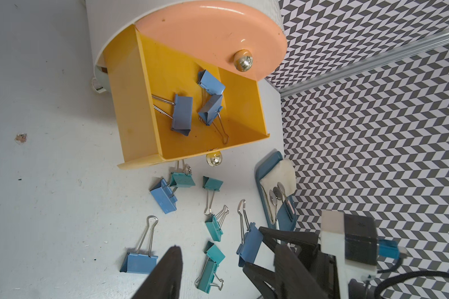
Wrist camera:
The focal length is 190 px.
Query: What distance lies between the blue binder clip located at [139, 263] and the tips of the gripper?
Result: 269 millimeters
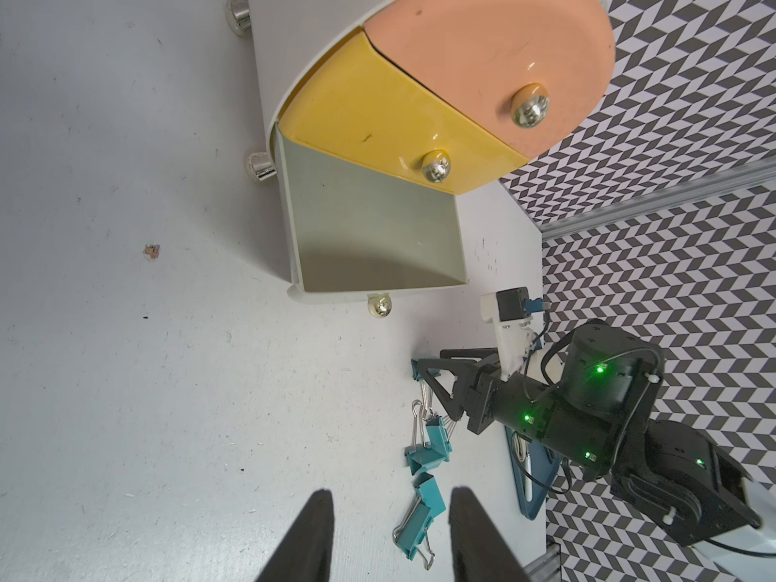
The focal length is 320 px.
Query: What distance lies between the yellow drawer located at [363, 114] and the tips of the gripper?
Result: 194 millimeters
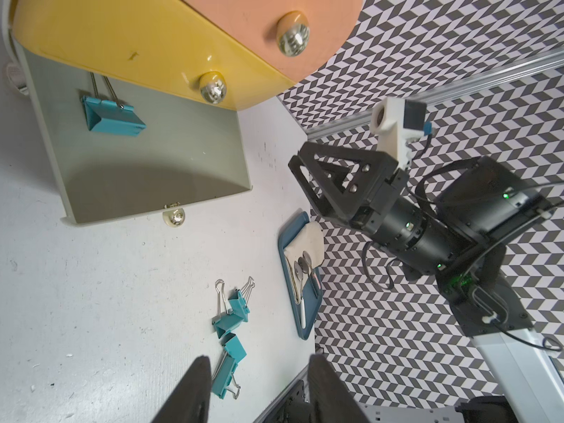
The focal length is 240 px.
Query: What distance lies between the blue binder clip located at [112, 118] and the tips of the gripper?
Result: 237 millimeters
